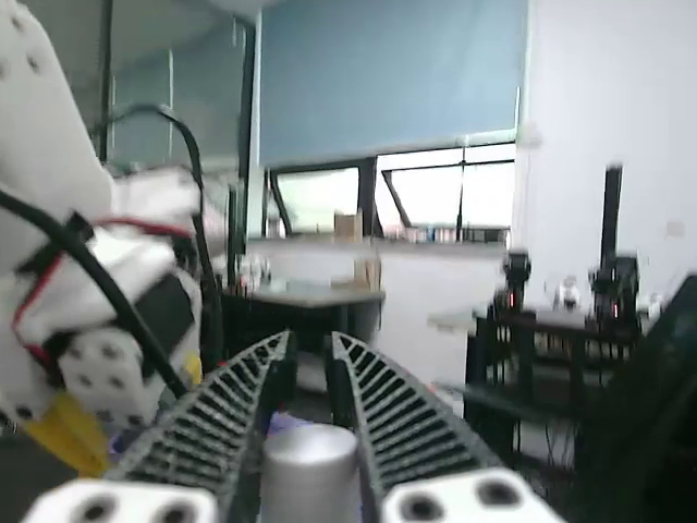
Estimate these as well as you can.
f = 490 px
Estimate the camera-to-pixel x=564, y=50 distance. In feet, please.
6.6 ft
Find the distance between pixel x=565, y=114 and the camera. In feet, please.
6.6 ft
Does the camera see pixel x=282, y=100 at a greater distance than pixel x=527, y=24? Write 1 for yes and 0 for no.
1
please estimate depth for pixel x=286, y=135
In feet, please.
10.2 ft
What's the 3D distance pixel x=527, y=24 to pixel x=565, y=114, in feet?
1.4 ft
